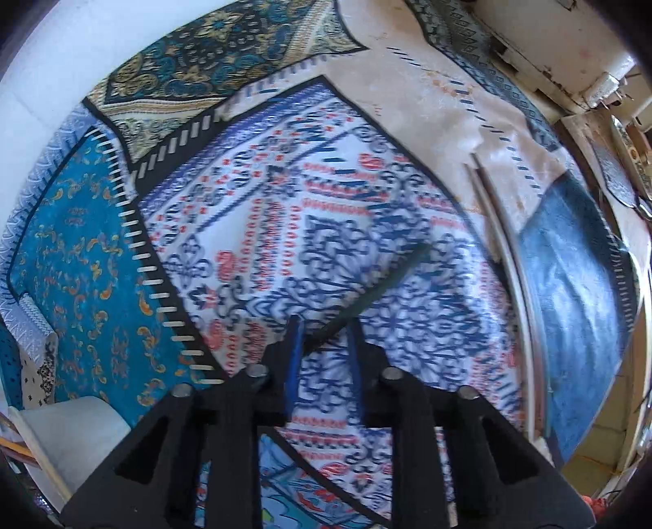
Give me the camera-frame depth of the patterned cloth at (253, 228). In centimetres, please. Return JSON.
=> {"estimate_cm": 13.7}
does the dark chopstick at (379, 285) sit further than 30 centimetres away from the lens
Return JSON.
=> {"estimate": false}
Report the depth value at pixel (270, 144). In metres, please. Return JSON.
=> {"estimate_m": 0.149}
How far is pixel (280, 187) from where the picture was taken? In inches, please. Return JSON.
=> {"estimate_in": 5.6}
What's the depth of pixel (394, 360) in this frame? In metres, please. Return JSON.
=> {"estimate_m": 0.128}
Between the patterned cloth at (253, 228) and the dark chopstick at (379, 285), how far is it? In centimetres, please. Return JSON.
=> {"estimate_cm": 7.8}
